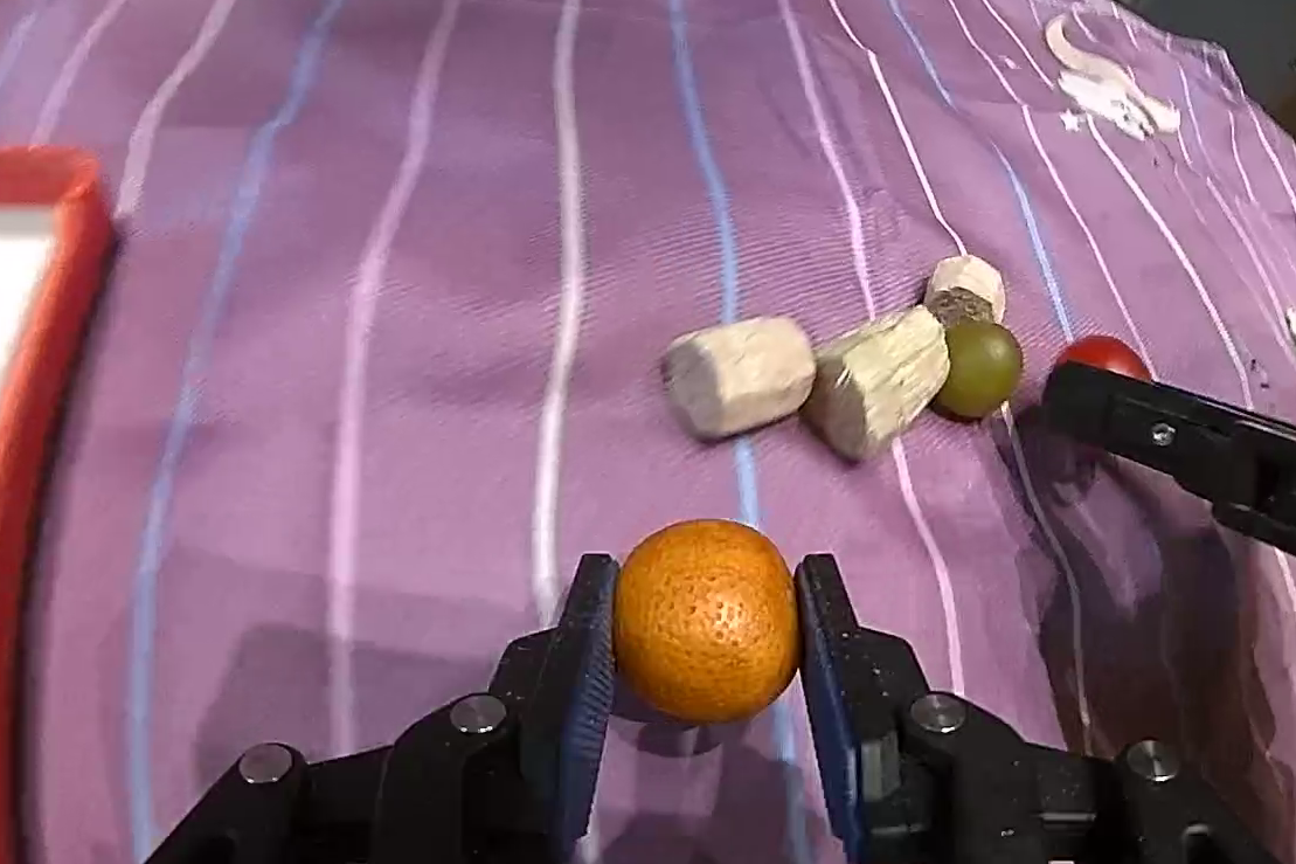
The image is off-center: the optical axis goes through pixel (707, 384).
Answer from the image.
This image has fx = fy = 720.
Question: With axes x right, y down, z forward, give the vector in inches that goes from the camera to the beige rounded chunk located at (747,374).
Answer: (0.3, -0.1, 6.0)

